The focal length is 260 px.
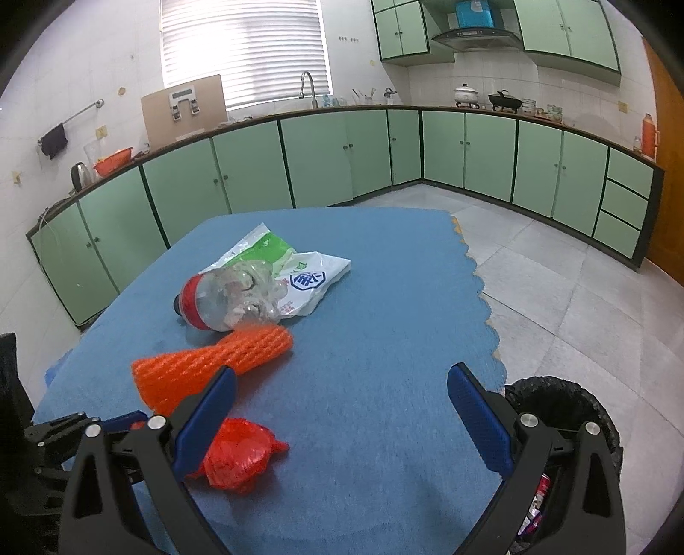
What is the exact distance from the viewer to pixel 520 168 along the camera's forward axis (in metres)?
1.482

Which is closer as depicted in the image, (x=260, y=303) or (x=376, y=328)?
(x=260, y=303)

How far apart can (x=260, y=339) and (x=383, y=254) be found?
7.80 inches

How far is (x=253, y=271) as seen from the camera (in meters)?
0.207

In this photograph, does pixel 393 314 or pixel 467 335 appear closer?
pixel 467 335

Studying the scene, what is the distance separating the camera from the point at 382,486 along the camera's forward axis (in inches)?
4.89

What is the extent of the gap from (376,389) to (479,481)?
103mm

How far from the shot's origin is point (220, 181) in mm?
1336

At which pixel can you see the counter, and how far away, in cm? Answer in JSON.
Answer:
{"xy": [384, 299], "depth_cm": 26.4}

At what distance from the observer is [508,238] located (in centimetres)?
136.7

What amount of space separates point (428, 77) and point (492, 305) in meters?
2.697

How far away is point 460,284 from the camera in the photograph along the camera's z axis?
26.0 centimetres

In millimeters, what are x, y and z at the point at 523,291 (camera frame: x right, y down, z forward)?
(814, -1, 981)

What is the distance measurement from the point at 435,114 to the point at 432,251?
2.251 metres

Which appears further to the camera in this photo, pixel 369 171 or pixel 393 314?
pixel 369 171

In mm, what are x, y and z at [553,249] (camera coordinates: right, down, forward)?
(1310, -261, 1220)

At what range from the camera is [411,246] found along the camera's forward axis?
0.341 metres

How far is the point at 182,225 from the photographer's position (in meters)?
1.314
